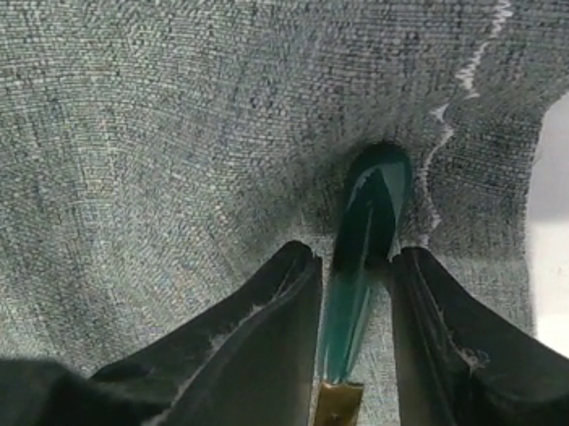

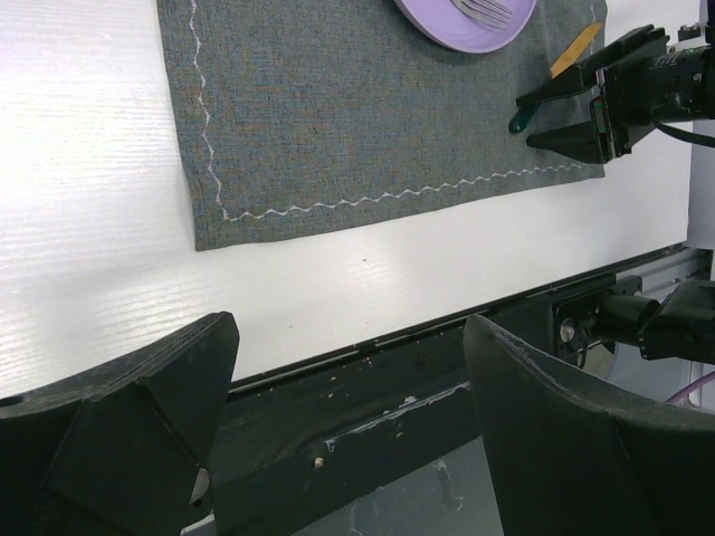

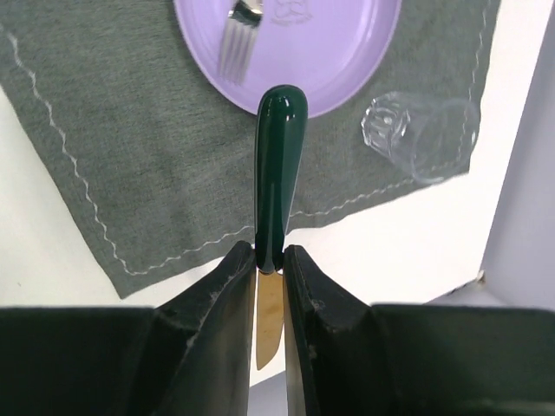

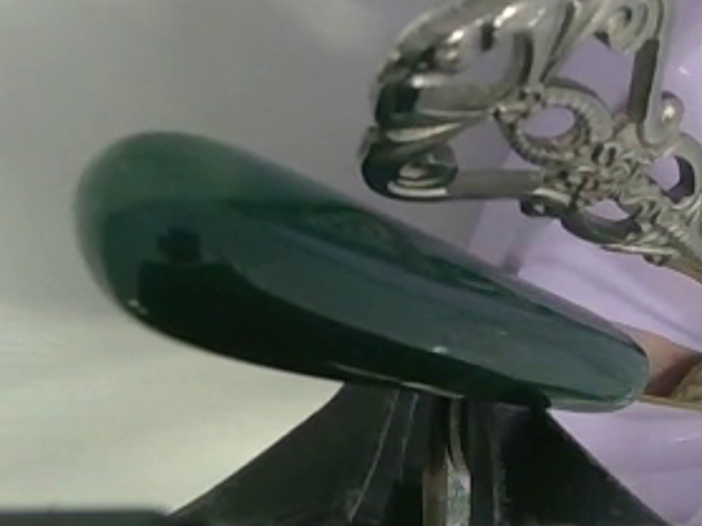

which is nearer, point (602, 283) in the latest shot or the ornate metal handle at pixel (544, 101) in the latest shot the ornate metal handle at pixel (544, 101) in the latest shot
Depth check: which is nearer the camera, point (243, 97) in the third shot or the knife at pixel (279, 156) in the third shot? the knife at pixel (279, 156) in the third shot
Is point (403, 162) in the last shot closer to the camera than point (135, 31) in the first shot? yes
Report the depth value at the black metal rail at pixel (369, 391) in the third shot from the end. 39.0 centimetres
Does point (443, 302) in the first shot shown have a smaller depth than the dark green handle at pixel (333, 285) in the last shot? no
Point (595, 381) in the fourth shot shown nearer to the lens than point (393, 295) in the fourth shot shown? no
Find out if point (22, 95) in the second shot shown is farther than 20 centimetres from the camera yes
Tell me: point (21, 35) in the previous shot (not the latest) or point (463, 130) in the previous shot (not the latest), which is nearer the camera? point (21, 35) in the previous shot (not the latest)
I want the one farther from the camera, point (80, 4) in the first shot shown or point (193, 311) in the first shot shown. point (193, 311) in the first shot shown
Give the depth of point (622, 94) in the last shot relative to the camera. 9.6 centimetres
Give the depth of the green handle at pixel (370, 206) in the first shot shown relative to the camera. 13.4 centimetres
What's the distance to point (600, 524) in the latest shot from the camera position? 7.4 centimetres
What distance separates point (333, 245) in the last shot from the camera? 7.3 centimetres
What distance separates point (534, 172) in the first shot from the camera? 13.3 centimetres
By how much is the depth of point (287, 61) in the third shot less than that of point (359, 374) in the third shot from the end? 7.7 centimetres
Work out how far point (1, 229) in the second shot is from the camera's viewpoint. 24.1 centimetres
